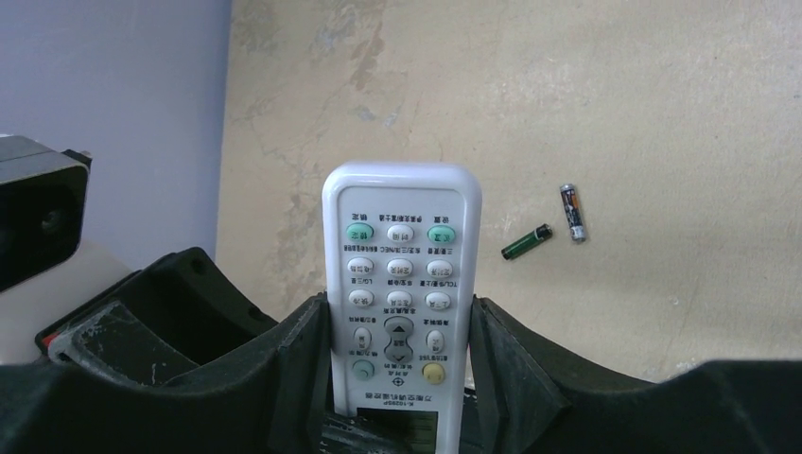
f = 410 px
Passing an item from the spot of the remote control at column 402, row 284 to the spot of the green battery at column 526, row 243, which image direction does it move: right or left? Right
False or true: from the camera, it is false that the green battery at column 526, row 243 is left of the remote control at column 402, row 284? True
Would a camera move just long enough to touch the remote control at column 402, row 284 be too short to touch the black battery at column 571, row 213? Yes
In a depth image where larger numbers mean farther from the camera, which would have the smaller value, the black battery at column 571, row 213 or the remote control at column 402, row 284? The remote control
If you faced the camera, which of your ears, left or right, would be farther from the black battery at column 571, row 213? Right
